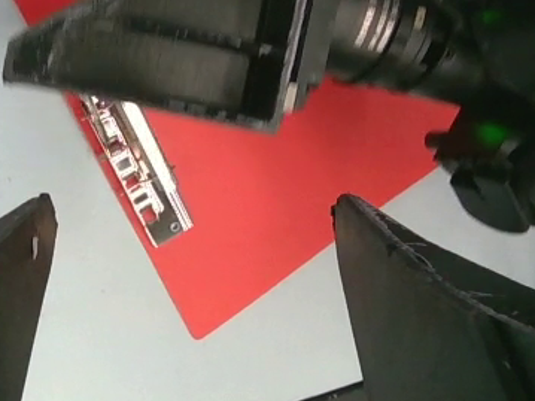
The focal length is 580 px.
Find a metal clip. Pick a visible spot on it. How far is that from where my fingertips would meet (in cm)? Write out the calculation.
Where the fingertips would meet: at (191, 198), depth: about 14.9 cm
Metal clip: at (122, 130), depth: about 33.2 cm
Forward = object depth - fingertip depth = 33.2 - 14.9 = 18.3 cm
Right of the fingertips: about -4.1 cm
Down from the fingertips: about -1.7 cm
Distance = sqrt(forward^2 + right^2 + down^2) = sqrt(18.3^2 + (-4.1)^2 + (-1.7)^2) = 18.8 cm
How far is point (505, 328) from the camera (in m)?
0.066
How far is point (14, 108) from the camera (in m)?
0.309
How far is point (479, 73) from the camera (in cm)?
22.6
